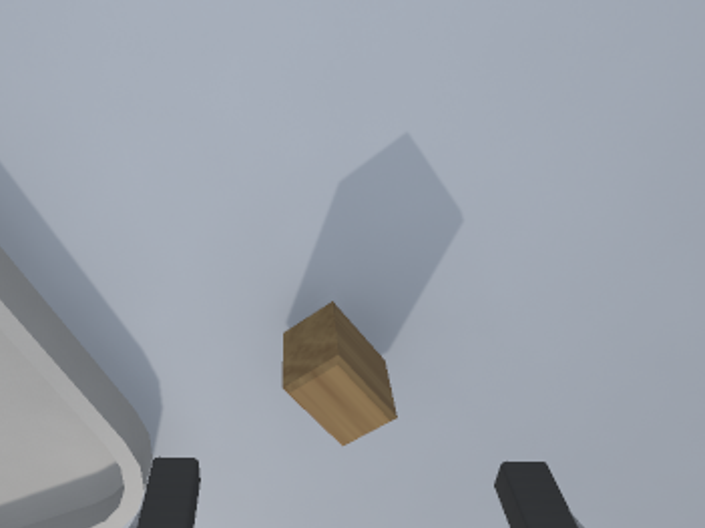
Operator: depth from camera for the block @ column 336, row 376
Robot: approximately 13.9 centimeters
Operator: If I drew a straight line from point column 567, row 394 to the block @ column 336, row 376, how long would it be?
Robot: approximately 8.2 centimeters
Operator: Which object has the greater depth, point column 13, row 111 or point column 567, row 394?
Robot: point column 567, row 394
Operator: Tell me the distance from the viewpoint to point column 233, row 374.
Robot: approximately 16.9 centimeters
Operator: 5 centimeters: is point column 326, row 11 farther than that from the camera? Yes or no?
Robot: yes
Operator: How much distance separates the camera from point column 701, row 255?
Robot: approximately 16.4 centimeters
